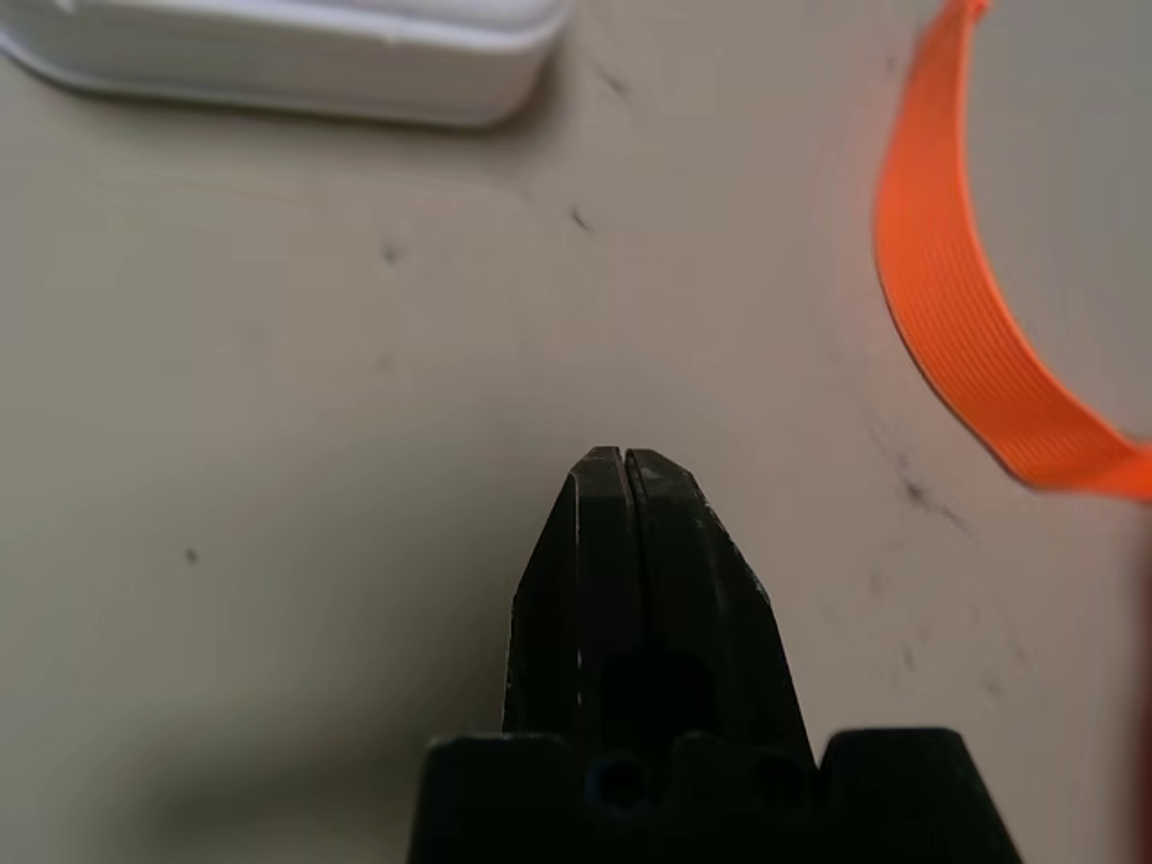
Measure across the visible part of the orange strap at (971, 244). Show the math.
True span ≈ 10.9 cm
Opposite edges: (908, 72), (1062, 490)
Apparent span = √((1062 − 908)² + (490 − 72)²) = 445 px
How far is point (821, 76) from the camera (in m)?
0.163
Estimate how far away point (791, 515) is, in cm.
14.5
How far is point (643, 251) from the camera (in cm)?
14.6
